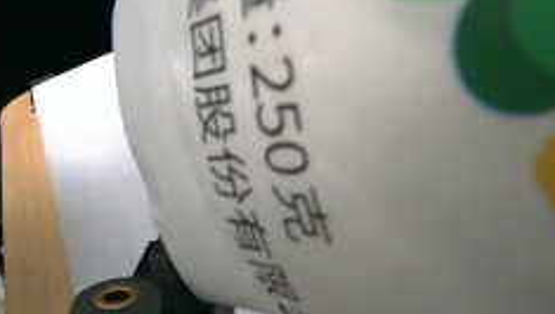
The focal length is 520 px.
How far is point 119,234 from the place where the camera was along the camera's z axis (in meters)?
0.236

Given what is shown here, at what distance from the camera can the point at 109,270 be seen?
222 mm

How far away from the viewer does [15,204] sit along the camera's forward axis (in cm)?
31.1

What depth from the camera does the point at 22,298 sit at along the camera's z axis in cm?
24.8

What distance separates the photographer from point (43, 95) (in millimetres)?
372

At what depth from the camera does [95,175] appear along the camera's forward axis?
27.5 cm

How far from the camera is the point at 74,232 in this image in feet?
0.820

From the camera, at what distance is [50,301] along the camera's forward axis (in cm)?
23.7

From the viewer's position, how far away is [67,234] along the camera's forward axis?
251mm
